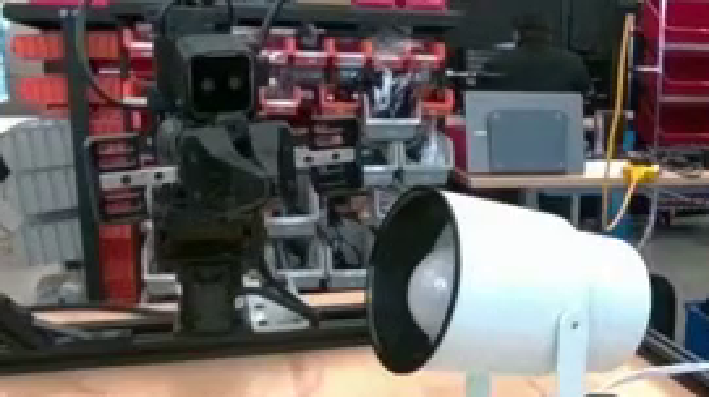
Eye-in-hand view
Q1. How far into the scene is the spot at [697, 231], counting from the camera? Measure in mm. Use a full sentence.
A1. Relative to the camera, the spot at [697, 231] sits at a depth of 4528 mm.

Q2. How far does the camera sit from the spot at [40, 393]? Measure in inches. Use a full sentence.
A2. In this image, the depth of the spot at [40, 393] is roughly 27.0 in.

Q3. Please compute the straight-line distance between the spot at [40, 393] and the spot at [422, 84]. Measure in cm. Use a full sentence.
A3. The actual distance between the spot at [40, 393] and the spot at [422, 84] is close to 179.1 cm.

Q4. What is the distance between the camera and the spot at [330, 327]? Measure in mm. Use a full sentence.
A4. From the lens, the spot at [330, 327] is about 769 mm away.

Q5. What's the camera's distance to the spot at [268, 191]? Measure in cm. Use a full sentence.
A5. From the lens, the spot at [268, 191] is about 56.6 cm away.

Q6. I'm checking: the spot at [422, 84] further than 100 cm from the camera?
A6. Yes.

